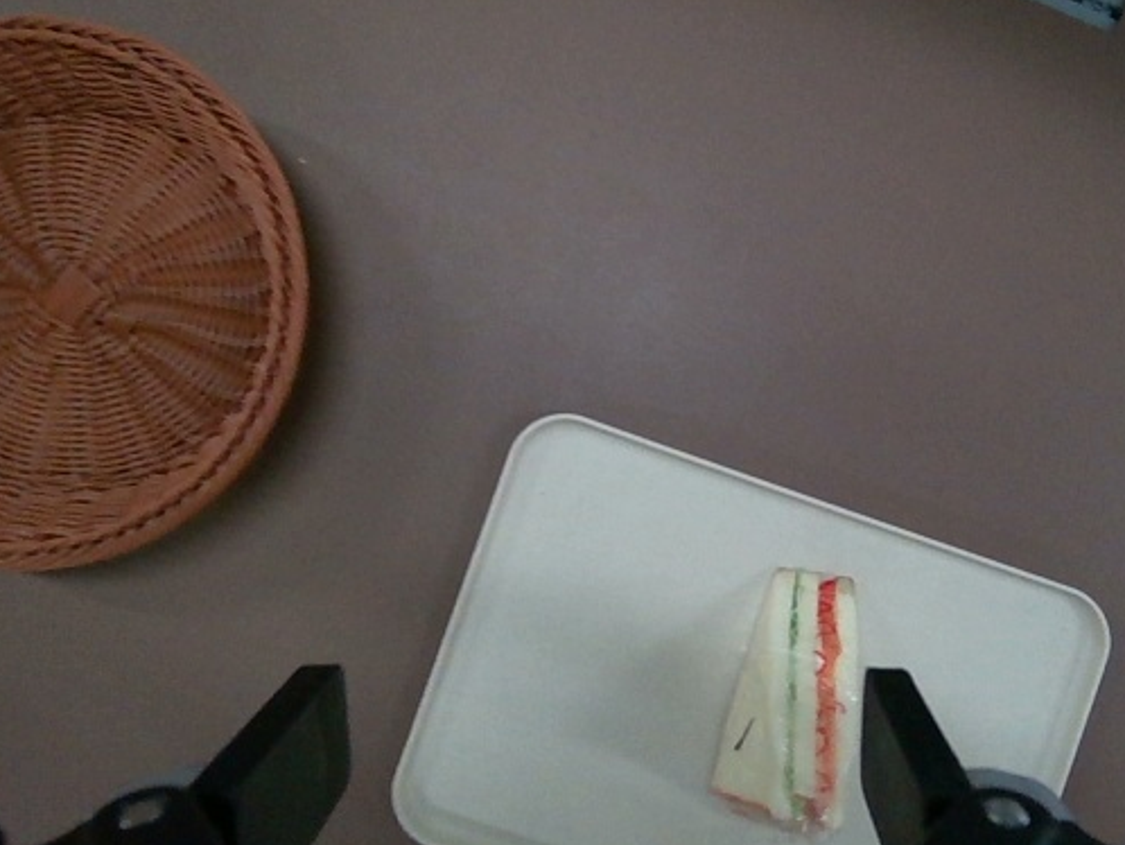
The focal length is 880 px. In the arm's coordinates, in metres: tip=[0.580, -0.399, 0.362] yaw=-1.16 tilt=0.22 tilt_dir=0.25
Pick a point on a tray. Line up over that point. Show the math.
Tray: pixel (559, 758)
Going straight down, the gripper lands at: (633, 517)
Gap right in the image ~ -0.045 m
Gap up in the image ~ -0.141 m
Image right, in the arm's axes = (cos(yaw), sin(yaw)) = (cos(-1.16), sin(-1.16)) = (0.399, -0.917)
Image up, in the arm's axes = (-sin(yaw), cos(yaw)) = (0.917, 0.399)
Move = gap right * image right + gap up * image up = -0.045 * (0.399, -0.917) + (-0.141) * (0.917, 0.399) = (-0.147, -0.015) m
New position = tip + move = (0.580, -0.399) + (-0.147, -0.015) = (0.433, -0.414) m
Distance to move = sqrt((-0.147)**2 + (-0.015)**2) = 0.148 m
Lined up to begin with (within 0.02 m)? 0.148 >= 0.02, so no
